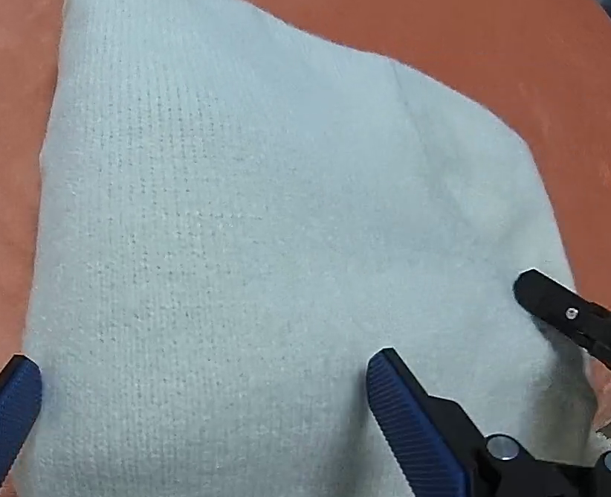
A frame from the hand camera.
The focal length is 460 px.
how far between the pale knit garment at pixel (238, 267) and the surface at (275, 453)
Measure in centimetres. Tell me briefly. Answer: It comes to 5.5 cm.
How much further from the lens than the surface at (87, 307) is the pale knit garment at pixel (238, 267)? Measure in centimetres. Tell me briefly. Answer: The pale knit garment at pixel (238, 267) is farther by 2.0 cm.
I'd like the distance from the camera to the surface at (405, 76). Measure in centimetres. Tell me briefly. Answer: The camera is 23.7 cm from the surface at (405, 76).
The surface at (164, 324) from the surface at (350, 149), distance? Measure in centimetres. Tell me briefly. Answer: Approximately 10.8 cm.
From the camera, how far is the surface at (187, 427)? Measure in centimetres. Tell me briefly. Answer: Its depth is about 10.8 cm.
